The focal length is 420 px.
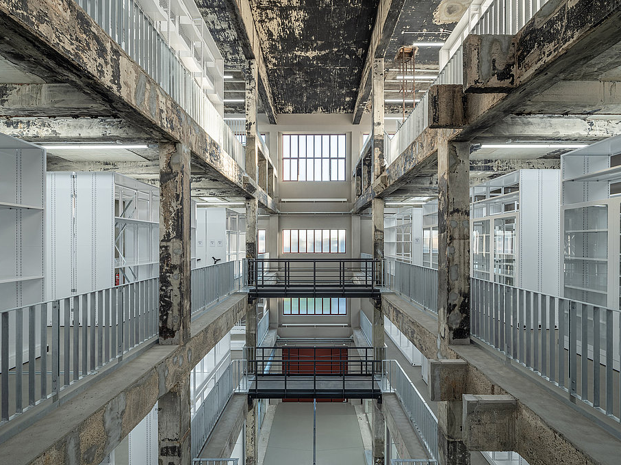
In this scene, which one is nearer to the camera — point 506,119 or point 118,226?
point 506,119

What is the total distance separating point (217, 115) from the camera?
879 centimetres

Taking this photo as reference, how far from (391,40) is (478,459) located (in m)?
10.6

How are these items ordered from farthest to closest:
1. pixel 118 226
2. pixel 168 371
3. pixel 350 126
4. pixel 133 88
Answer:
pixel 350 126 → pixel 118 226 → pixel 168 371 → pixel 133 88

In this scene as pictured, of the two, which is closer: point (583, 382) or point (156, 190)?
point (583, 382)

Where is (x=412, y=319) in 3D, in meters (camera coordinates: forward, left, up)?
(7.84, -1.93, -1.65)

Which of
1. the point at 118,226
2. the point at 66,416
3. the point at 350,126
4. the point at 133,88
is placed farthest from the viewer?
the point at 350,126

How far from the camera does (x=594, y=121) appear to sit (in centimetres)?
583

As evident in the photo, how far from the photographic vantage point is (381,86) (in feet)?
43.2

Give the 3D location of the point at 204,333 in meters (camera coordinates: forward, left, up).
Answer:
(7.03, 1.79, -1.71)

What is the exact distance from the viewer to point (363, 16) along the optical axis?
1230 cm

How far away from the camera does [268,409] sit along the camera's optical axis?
18242mm

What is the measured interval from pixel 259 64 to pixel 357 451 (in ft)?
44.4

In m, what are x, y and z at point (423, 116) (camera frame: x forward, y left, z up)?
(7.62, -2.07, 2.13)

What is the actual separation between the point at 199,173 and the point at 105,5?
5.62 metres

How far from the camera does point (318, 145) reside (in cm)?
2323

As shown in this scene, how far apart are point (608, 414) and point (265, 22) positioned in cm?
1275

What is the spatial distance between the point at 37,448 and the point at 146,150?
6734 mm

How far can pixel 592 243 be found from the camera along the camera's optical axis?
721cm

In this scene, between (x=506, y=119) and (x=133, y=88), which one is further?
(x=506, y=119)

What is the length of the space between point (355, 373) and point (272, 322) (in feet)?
34.2

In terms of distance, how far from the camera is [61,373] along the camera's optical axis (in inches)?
200

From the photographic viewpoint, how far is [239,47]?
1220cm
